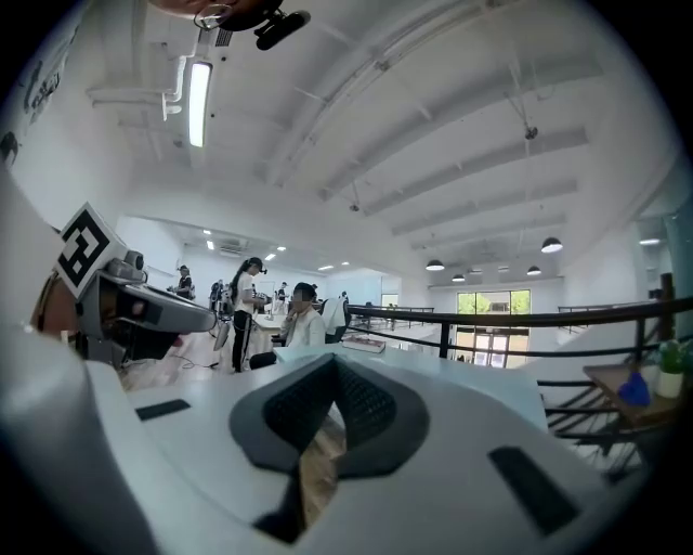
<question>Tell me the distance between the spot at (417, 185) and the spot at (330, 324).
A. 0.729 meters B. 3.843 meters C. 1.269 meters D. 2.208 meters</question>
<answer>B</answer>
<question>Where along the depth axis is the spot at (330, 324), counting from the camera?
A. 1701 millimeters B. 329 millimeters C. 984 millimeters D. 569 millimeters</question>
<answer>A</answer>
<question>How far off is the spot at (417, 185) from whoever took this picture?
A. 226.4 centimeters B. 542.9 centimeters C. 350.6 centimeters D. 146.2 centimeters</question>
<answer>C</answer>
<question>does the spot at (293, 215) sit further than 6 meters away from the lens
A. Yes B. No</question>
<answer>B</answer>
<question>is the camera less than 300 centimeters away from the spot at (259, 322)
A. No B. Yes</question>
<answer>B</answer>
